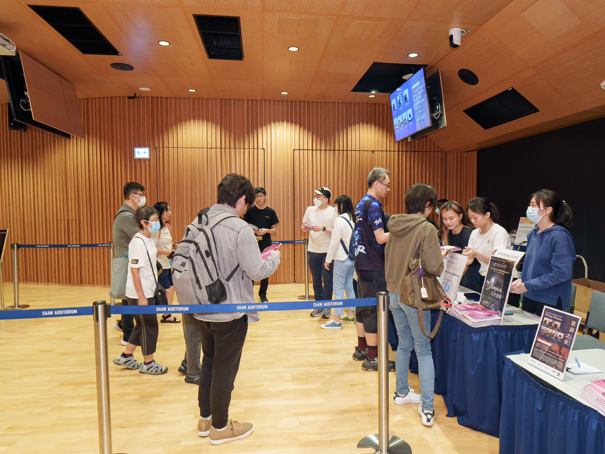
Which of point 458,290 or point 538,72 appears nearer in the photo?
point 458,290

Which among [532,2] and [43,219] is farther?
[43,219]

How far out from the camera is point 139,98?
24.6 ft

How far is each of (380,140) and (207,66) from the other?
3.87 meters

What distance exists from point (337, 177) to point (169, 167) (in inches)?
137

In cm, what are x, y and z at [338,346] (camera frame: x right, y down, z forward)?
(41, 134, 413)

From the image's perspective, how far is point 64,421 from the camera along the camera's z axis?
2.81 metres

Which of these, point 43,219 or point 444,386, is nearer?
point 444,386

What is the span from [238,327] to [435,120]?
460 cm

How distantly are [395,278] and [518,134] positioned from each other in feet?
16.2

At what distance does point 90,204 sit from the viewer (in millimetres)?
7692

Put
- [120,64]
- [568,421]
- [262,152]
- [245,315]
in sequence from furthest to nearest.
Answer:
[262,152] → [120,64] → [245,315] → [568,421]

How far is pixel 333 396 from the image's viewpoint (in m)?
3.08

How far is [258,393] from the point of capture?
124 inches

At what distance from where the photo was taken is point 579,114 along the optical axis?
4731 mm

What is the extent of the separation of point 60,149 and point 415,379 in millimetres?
7908

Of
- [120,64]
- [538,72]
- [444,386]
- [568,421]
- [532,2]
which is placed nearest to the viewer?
[568,421]

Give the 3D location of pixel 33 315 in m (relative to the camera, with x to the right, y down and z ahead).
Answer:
(-1.56, 0.51, 2.19)

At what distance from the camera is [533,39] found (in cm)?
408

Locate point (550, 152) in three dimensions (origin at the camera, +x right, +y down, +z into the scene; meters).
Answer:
(3.92, -1.18, 5.73)

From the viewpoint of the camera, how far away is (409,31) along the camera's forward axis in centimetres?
462

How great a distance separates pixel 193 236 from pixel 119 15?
3.55 meters

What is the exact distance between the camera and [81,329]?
4916 millimetres
